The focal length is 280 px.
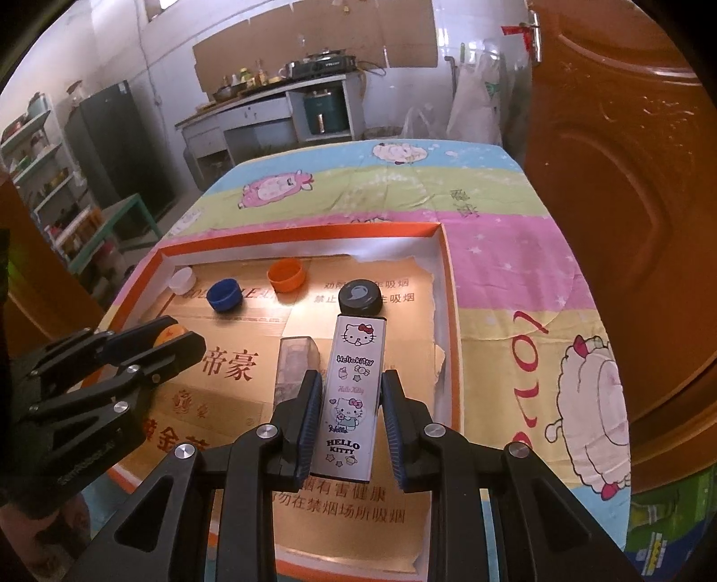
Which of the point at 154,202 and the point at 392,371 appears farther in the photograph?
the point at 154,202

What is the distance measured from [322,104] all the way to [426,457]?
171.5 cm

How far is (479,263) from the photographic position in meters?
0.21

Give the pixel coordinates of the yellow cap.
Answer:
(172, 334)

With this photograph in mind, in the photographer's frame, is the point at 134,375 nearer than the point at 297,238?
Yes

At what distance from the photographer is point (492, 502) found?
2.40 inches

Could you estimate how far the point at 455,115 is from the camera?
103.8cm

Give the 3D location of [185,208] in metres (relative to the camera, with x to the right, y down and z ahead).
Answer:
(-1.501, -0.870, 2.026)

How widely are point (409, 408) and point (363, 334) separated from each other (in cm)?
4.7

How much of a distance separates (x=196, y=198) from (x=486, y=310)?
8.700 feet

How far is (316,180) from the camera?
0.36 metres

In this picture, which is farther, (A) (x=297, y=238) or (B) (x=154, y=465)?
(A) (x=297, y=238)

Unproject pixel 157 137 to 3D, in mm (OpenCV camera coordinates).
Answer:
(-1897, -1629, 1782)

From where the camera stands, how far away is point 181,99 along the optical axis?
5.031 ft

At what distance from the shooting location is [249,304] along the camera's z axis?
21.5 centimetres

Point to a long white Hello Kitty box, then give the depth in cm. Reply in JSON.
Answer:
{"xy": [353, 394], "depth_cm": 11.5}

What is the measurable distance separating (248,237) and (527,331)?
9.46 inches

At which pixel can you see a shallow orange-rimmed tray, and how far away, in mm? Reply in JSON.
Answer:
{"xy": [309, 235], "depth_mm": 224}

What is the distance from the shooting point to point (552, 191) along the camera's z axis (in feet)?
1.89

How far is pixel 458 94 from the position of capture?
98.6 centimetres
